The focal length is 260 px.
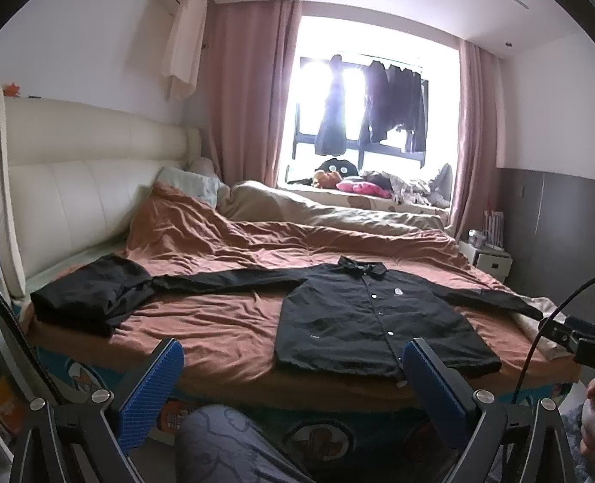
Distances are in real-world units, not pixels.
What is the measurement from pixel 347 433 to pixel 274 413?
161mm

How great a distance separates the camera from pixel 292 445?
1.390 ft

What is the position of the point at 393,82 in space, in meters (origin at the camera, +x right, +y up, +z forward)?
(0.906, 1.517, 2.042)

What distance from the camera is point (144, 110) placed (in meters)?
1.241

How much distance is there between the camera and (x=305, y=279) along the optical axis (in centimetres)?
78.7

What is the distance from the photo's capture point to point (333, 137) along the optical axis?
88.44 inches

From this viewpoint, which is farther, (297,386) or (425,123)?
(425,123)

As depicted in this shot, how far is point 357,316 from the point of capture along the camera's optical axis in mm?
603

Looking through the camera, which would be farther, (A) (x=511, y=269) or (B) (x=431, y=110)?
(B) (x=431, y=110)

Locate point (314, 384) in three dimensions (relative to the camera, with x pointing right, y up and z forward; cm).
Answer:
(3.0, -23.5, 39.0)

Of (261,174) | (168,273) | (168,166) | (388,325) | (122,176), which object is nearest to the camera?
(388,325)

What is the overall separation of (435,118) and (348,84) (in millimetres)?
897

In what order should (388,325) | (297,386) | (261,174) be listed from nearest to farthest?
(297,386), (388,325), (261,174)

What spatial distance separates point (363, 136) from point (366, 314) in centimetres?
207.6

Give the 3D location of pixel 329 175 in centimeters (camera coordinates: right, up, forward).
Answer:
(29.1, 61.3, 236.5)

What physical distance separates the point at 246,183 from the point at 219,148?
1.823 feet

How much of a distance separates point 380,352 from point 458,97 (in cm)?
230.6

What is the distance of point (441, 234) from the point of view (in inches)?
52.34

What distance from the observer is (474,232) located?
165.7 cm

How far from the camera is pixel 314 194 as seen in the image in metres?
2.057

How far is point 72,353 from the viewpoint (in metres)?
0.378

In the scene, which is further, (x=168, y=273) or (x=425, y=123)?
(x=425, y=123)

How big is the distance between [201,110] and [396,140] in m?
1.788
